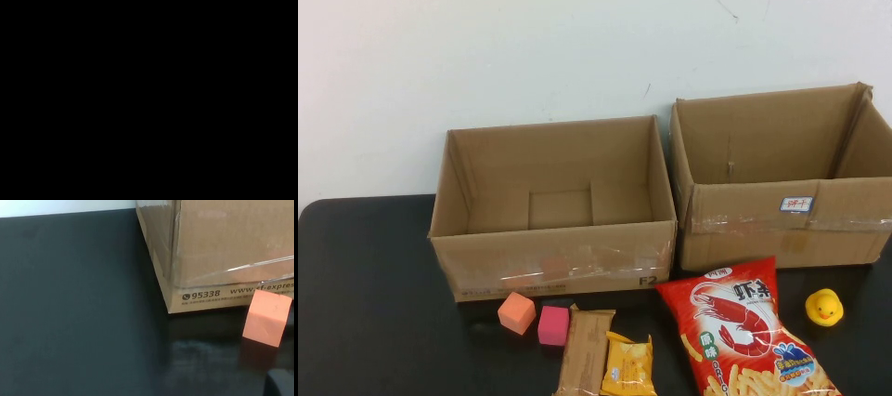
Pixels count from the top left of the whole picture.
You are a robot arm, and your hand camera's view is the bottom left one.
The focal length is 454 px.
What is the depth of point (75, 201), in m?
0.622
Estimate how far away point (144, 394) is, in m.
0.398
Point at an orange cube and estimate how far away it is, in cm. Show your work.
Position in the image: (267, 317)
Endpoints: (260, 343), (273, 293)
Apparent size = sqrt((273 - 260)^2 + (343 - 293)^2) = 52 px
Actual size ≈ 5.0 cm
Distance from the camera = focal length * actual size / apparent size = 454 * 5.0 / 52 = 43.7 cm
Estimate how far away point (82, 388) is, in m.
0.403
